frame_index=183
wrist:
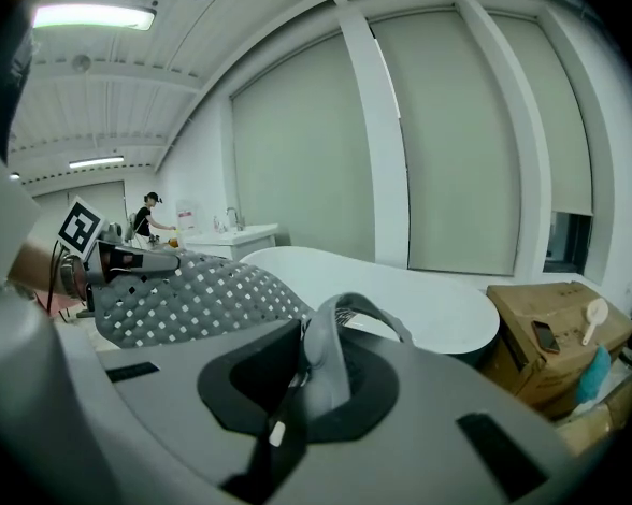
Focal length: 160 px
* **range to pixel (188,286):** 23.2 cm
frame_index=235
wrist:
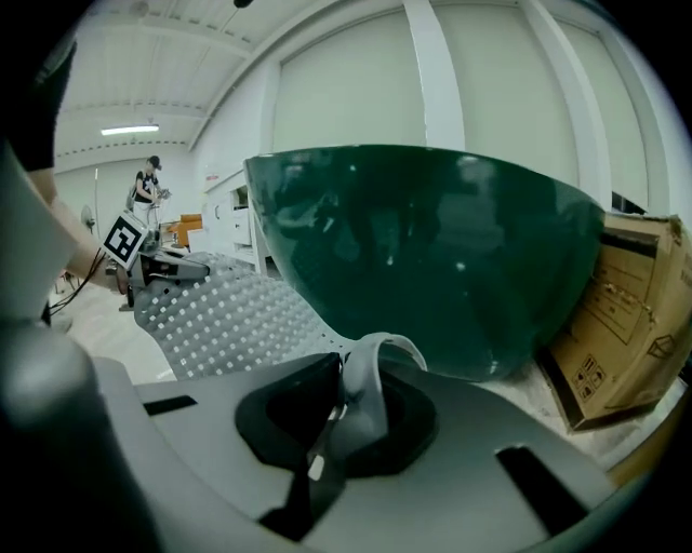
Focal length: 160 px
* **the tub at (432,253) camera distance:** 27.2 cm
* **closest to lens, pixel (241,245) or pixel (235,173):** pixel (235,173)
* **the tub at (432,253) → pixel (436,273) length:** 4.0 cm
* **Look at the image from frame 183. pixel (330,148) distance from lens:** 108.1 cm
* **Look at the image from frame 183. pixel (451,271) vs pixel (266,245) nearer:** pixel (451,271)
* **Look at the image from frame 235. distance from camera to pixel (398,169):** 23.6 cm
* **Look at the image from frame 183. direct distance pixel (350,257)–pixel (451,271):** 73.6 cm
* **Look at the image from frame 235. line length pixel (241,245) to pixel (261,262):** 26.4 cm
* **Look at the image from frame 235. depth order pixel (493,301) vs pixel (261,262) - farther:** pixel (261,262)
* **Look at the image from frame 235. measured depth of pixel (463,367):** 34.5 cm
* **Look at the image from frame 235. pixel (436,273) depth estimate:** 28.3 cm
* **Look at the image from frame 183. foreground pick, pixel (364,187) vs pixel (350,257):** pixel (364,187)
